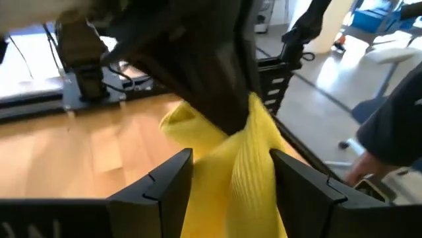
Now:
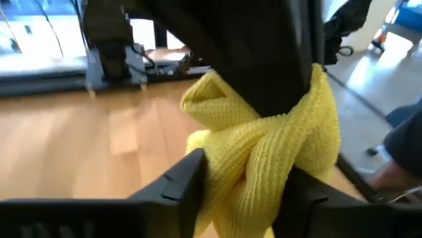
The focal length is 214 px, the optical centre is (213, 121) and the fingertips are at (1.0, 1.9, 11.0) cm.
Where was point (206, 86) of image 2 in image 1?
[179, 111]
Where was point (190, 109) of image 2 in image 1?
[167, 129]
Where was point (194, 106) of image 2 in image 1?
[170, 127]
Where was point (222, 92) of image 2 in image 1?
[192, 115]
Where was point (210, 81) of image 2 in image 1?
[182, 108]
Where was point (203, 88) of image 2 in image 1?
[176, 113]
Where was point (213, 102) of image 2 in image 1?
[186, 123]
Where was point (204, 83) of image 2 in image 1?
[177, 110]
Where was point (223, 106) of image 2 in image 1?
[194, 125]
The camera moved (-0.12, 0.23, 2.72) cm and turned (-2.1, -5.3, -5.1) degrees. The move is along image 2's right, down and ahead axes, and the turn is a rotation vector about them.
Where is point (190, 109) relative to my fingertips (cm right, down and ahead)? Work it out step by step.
In image 1: (167, 129)
Lens distortion: small
Without the rotation = (167, 129) rotated by (2.1, 5.3, 5.1) degrees = (187, 118)
Disparity in y = 118 - 109 = 9 px, too small to triangulate
Depth ~ 9.9 cm
Right of the camera = (x - centre x) * depth / focal length = (190 - 213) * 9.9 / 214 = -1.1 cm
Down from the camera = (y - centre y) * depth / focal length = (109 - 121) * 9.9 / 214 = -0.6 cm
From the fingertips = (right, down, depth) - fingertips = (-1.1, -0.6, 9.9) - (1.0, 1.9, 11.0) = (-2.1, -2.5, -1.1) cm
If I closed now, would that point be between the fingertips? no
